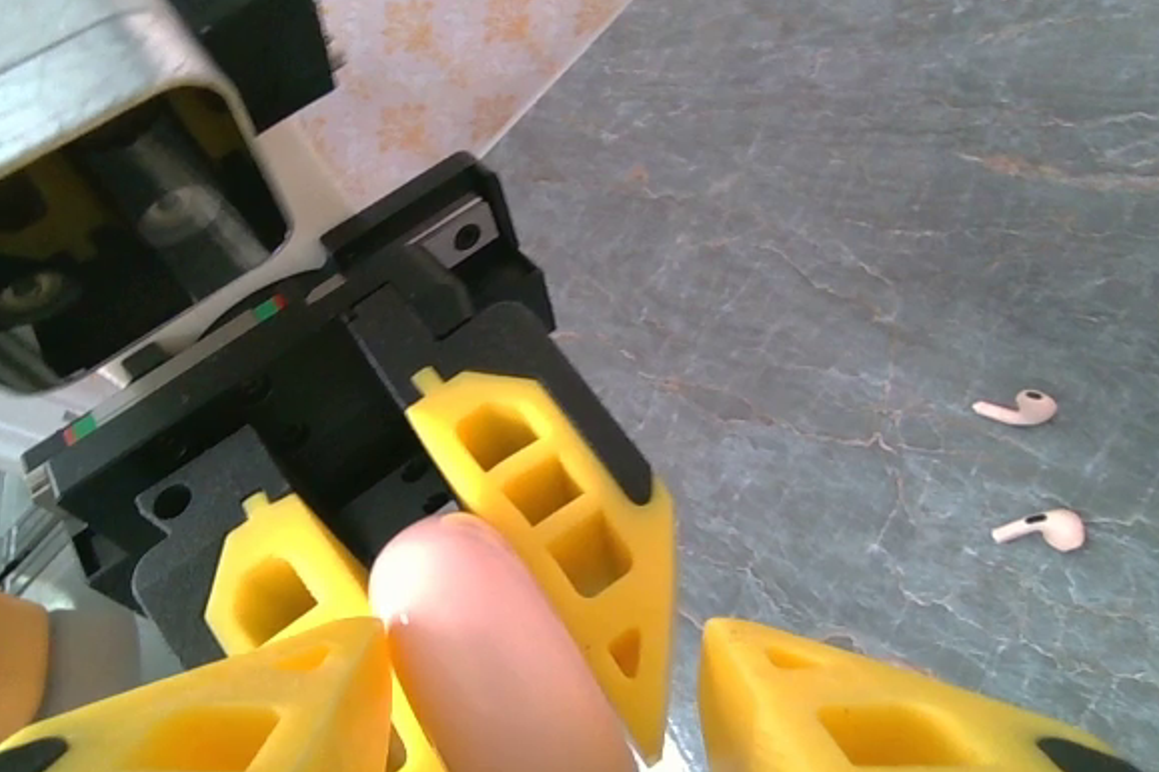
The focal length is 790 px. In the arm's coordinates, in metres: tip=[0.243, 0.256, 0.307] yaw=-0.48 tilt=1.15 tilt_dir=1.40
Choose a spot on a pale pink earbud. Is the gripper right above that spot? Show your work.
Pale pink earbud: pixel (1063, 531)
Spot straight below the gripper: (547, 653)
Error right in the picture ≈ 0.057 m
Error up in the picture ≈ 0.095 m
Picture right, in the arm's axes = (cos(yaw), sin(yaw)) = (cos(-0.48), sin(-0.48)) = (0.887, -0.462)
Picture up, in the arm's axes = (-sin(yaw), cos(yaw)) = (0.462, 0.887)
Move = error right × picture right + error up × picture up = 0.057 × (0.887, -0.462) + 0.095 × (0.462, 0.887) = (0.094, 0.058) m
Goal = tip + move = (0.243, 0.256) + (0.094, 0.058) = (0.337, 0.314) m
Distance to move = √(0.094² + 0.058²) = 0.110 m
Lined up (within 0.02 m)? 0.110 ≥ 0.02, so no
